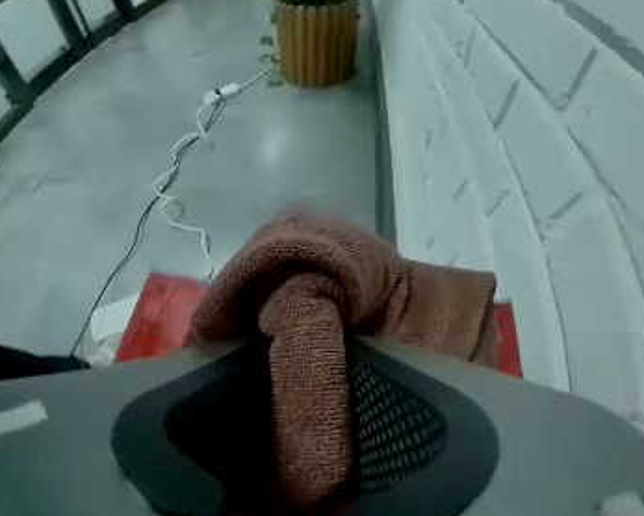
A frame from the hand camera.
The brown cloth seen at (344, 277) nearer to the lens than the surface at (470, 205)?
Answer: yes
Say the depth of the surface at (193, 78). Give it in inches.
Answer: about 48.5 in
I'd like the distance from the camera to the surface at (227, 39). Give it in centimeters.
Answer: about 145.5 cm
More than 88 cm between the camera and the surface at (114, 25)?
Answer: yes
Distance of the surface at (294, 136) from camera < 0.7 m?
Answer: no
